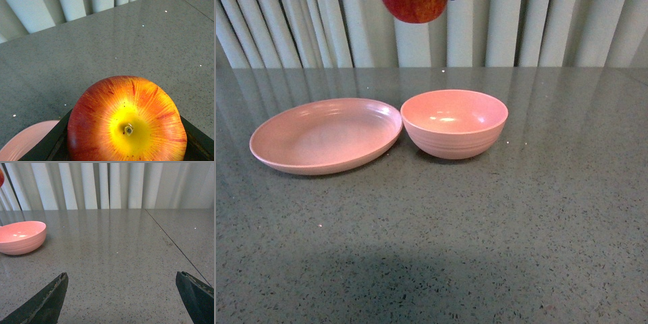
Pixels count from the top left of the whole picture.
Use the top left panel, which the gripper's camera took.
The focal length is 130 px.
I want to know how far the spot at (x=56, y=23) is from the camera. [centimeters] 44.1 cm
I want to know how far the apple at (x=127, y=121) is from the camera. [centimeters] 7.0 cm
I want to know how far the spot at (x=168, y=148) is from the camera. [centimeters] 6.4 cm
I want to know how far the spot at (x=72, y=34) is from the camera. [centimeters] 41.7 cm
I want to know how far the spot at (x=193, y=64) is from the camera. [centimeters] 34.8 cm
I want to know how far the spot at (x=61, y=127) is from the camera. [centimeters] 7.4 cm
